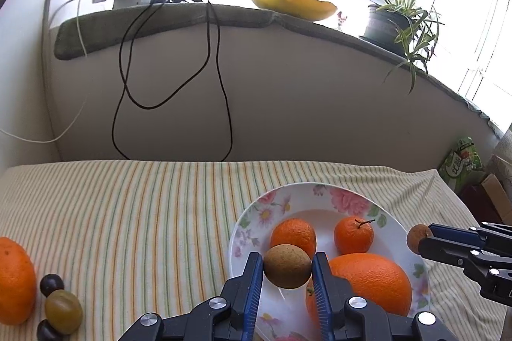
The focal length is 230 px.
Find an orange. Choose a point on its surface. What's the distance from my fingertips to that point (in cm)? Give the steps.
Where the fingertips would meet: pixel (287, 259), depth ≈ 13.1 cm
Orange: pixel (297, 232), depth ≈ 17.1 cm
Ahead = object depth − fingertip depth = 17.1 − 13.1 = 4.0 cm
Right of the fingertips ≈ 0.7 cm
Down from the fingertips ≈ -1.0 cm
Straight-line distance = √(ahead² + right² + down²) = √(4.0² + 0.7² + (-1.0)²) = 4.2 cm
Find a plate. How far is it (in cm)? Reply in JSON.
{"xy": [284, 325], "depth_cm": 13.5}
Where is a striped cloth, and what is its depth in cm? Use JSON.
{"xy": [134, 235], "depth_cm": 17.0}
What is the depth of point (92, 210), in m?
0.169
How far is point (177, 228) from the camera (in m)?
0.189
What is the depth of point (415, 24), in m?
0.305
